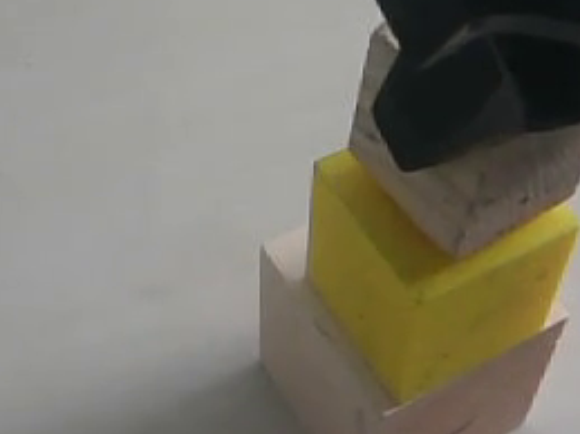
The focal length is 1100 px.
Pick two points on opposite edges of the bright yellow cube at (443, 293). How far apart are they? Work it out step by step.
Physical span: about 8.0 cm
Edges: (311, 260), (545, 319)
Span in pixels = sqrt((545 - 311)^2 + (319 - 260)^2) = 241 px
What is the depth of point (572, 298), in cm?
48.7
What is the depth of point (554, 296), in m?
0.362
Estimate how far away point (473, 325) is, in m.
0.343
